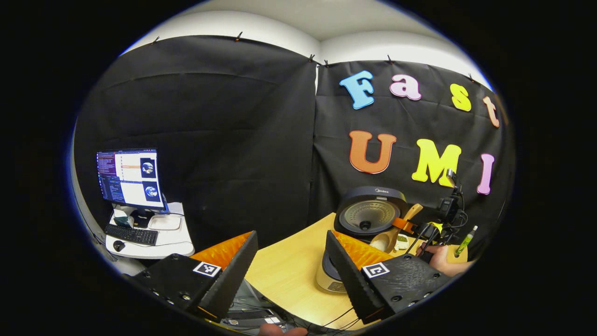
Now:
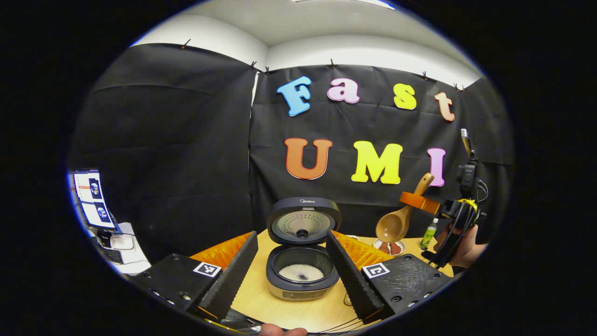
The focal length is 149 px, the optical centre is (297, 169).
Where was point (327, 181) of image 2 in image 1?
[389, 177]
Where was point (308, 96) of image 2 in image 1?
[371, 90]
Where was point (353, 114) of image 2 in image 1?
[416, 111]
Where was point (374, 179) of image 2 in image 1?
[433, 179]
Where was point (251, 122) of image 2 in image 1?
[315, 113]
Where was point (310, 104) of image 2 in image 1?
[374, 98]
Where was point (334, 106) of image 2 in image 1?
[397, 102]
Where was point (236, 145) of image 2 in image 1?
[301, 134]
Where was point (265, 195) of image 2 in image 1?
[325, 185]
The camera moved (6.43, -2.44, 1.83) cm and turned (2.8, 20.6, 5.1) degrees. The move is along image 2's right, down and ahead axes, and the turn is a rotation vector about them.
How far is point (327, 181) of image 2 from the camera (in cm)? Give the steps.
In image 1: (389, 177)
Lens distortion: too large to triangulate
Depth ≈ 95.0 cm
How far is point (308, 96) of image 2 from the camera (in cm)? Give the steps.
In image 1: (371, 90)
Lens distortion: too large to triangulate
Depth ≈ 94.0 cm
